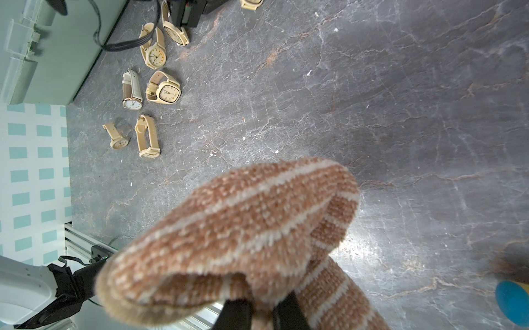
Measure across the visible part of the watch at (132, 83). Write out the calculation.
Actual size ≈ 7.2 cm
Endpoints: (132, 70), (132, 109)
Size in pixels = 109 - 70 = 39 px
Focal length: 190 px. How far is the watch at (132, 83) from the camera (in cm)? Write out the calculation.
Distance = focal length × actual size / size in pixels = 190 × 7.2 / 39 = 35.1 cm
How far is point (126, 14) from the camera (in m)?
0.387
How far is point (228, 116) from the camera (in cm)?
27.5
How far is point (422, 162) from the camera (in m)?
0.174
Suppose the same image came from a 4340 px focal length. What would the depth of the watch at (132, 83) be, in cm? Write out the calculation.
Distance = focal length × actual size / size in pixels = 4340 × 7.2 / 39 = 801.2 cm
